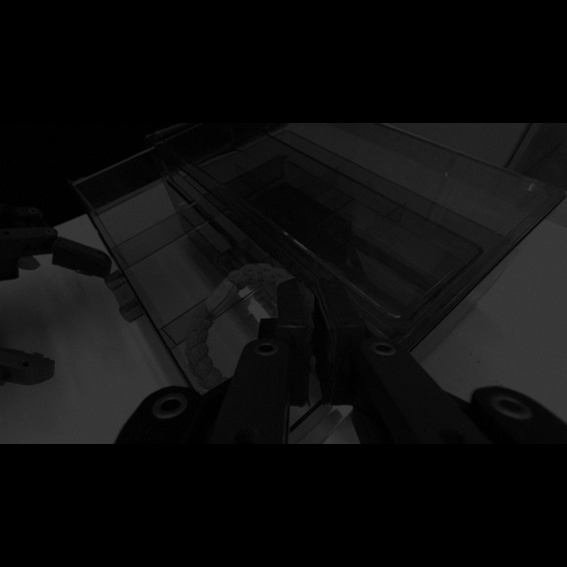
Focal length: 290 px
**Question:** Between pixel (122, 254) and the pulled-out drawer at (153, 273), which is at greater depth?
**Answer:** pulled-out drawer at (153, 273)

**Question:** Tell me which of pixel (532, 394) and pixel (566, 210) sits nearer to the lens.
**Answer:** pixel (532, 394)

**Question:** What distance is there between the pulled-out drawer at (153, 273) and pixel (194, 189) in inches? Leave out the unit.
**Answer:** 4.6

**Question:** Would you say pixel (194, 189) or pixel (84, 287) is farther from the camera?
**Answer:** pixel (84, 287)

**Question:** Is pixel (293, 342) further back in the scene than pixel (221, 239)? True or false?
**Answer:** false

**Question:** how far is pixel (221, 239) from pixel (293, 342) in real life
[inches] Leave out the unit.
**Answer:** 5.8

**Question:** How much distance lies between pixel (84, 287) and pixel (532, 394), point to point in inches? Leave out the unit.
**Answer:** 14.4

